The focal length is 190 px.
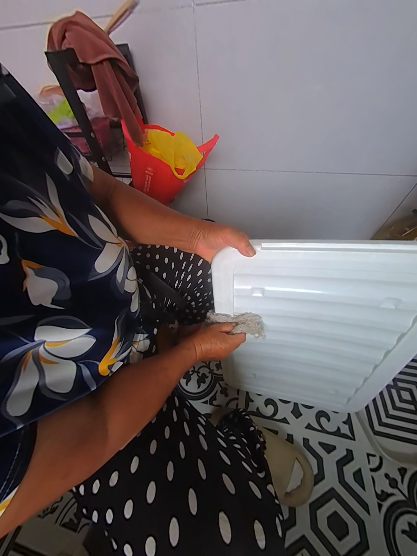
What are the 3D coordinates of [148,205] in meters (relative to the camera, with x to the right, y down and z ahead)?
(-0.106, -0.127, 0.331)

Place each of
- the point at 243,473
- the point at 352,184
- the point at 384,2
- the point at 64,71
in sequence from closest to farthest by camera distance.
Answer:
1. the point at 243,473
2. the point at 64,71
3. the point at 384,2
4. the point at 352,184

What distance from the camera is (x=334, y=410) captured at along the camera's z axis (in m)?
0.57

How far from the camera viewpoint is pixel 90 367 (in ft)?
0.71

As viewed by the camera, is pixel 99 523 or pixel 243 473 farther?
pixel 99 523

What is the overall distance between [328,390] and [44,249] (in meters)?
0.69

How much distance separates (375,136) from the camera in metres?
0.78

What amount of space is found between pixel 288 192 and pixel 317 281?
2.072 feet

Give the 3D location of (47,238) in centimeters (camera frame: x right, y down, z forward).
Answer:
(-16.4, -4.0, 19.2)

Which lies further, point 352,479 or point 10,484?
point 352,479

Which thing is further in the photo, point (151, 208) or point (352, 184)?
point (352, 184)

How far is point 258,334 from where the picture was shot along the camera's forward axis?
415mm

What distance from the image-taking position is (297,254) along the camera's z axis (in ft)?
0.97

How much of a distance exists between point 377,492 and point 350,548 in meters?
0.14

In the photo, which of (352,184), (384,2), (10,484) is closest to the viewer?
(10,484)

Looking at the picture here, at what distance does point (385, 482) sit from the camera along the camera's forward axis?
1.613ft

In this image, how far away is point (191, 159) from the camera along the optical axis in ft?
1.84

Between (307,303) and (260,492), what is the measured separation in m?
0.28

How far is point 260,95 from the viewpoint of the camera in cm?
80.0

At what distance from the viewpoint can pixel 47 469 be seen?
0.16 meters

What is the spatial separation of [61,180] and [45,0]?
3.566ft

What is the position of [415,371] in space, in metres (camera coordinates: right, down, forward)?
(0.703, 0.317, 0.641)

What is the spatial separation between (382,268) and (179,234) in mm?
323
